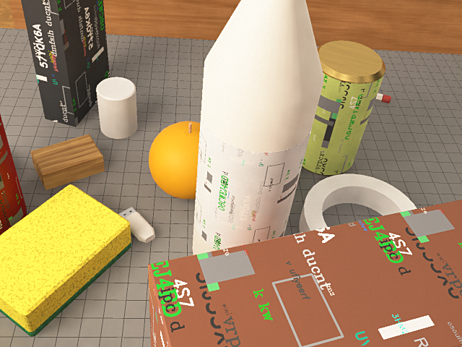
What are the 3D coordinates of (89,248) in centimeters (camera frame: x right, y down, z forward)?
(-11.0, 5.8, 40.6)

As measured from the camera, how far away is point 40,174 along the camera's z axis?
1.575 feet

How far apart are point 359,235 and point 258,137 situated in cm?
12.5

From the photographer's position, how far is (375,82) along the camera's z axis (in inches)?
18.05

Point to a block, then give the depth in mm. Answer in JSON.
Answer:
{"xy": [67, 161], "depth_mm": 486}

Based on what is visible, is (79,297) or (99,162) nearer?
(79,297)

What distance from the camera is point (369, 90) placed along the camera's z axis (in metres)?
0.46

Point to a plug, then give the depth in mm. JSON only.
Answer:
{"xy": [138, 225], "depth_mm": 456}

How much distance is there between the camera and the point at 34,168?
507mm

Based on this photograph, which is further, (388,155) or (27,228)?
(388,155)

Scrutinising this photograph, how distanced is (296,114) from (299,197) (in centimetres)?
20.8

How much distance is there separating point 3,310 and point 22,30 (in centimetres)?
41.8

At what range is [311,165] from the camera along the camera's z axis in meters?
0.53

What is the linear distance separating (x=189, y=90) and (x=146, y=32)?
25.0cm

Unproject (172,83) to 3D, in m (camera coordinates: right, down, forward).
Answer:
(-0.070, -0.108, 0.626)

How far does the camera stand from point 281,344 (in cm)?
17.3

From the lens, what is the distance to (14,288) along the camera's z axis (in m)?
0.38

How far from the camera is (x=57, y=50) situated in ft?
1.61

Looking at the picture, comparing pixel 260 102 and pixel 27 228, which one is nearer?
pixel 260 102
